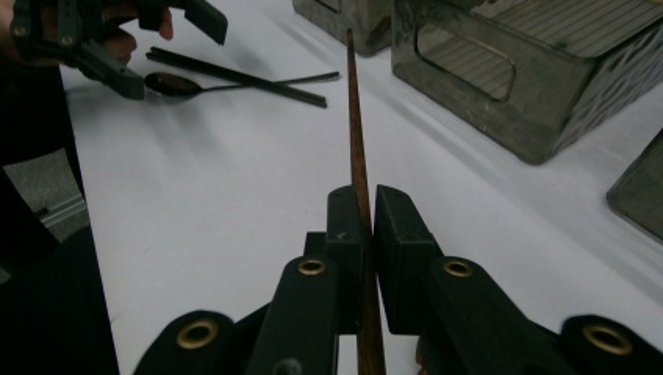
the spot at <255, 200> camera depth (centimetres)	24
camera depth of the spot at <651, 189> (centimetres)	17
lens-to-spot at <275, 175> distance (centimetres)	25
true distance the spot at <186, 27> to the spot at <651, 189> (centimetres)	47
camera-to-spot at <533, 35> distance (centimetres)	30
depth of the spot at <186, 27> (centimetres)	42
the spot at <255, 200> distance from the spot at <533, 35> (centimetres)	28
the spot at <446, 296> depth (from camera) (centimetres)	6
